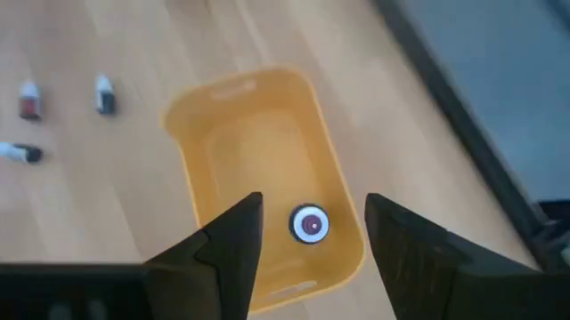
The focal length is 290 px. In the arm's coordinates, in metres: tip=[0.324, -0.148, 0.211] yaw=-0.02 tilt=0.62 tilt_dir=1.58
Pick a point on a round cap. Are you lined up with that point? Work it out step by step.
Round cap: pixel (310, 225)
Going straight down, the gripper lands at: (301, 221)
Error right in the picture: about 0.007 m
Error up in the picture: about -0.003 m
Picture right, in the arm's axes = (cos(yaw), sin(yaw)) = (cos(-0.02), sin(-0.02)) = (1.000, -0.020)
Picture up, in the arm's axes = (-sin(yaw), cos(yaw)) = (0.020, 1.000)
Move = error right * picture right + error up * picture up = 0.007 * (1.000, -0.020) + (-0.003) * (0.020, 1.000) = (0.007, -0.003) m
Goal = tip + move = (0.324, -0.148) + (0.007, -0.003) = (0.331, -0.151) m
Length of the move = sqrt(0.007^2 + (-0.003)^2) = 0.008 m
Lined up (within 0.02 m)? 0.008 < 0.02, so yes
